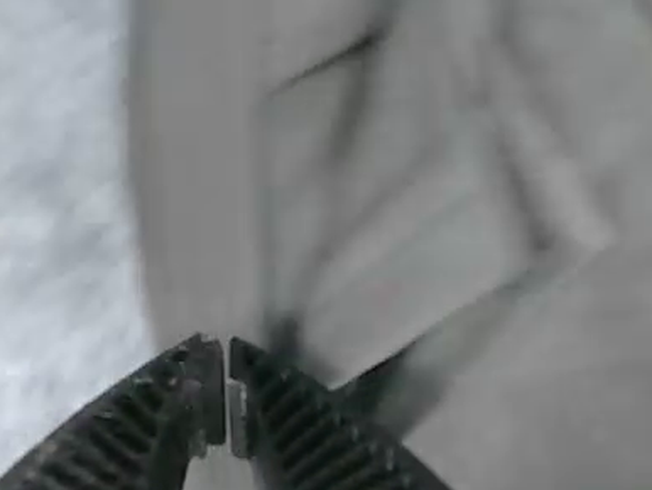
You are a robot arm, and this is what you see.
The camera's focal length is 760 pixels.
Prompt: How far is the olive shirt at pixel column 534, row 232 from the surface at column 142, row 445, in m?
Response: 0.074 m

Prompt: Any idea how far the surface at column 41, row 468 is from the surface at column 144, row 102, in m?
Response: 0.058 m

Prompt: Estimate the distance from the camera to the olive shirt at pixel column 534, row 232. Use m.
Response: 0.133 m

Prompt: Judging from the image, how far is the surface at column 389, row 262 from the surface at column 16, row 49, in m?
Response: 0.069 m

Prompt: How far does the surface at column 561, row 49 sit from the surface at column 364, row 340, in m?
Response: 0.059 m

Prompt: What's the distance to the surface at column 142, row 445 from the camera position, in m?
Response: 0.102 m

